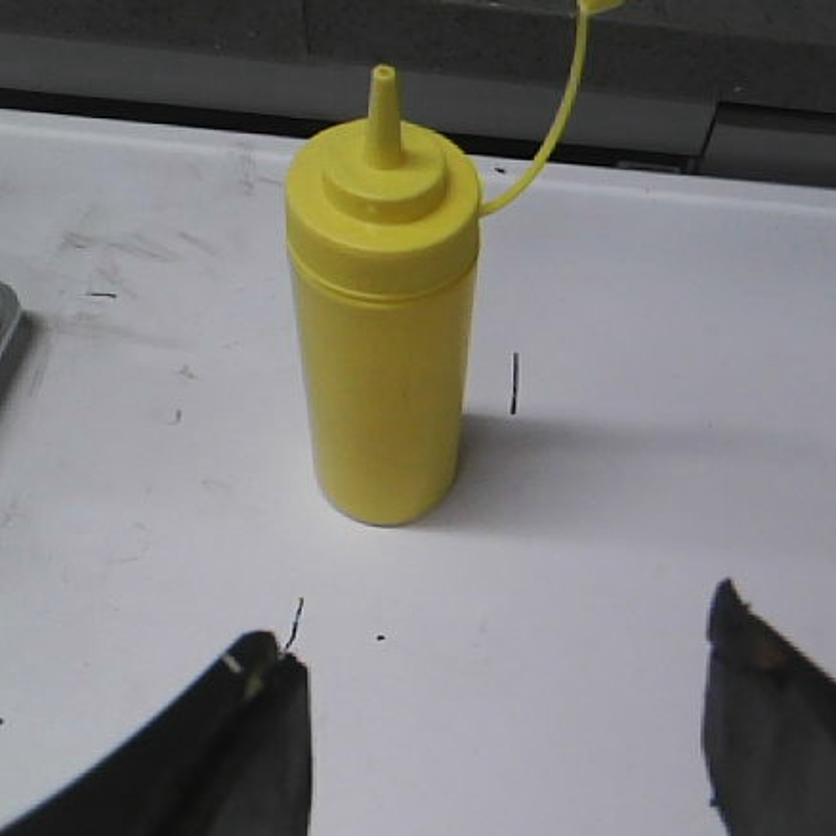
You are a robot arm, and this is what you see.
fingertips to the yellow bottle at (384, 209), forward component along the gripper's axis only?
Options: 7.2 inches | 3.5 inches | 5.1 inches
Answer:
7.2 inches
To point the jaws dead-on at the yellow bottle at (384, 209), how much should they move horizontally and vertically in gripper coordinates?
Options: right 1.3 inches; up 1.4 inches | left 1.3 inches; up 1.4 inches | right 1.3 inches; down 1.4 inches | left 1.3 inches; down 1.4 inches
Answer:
left 1.3 inches; up 1.4 inches
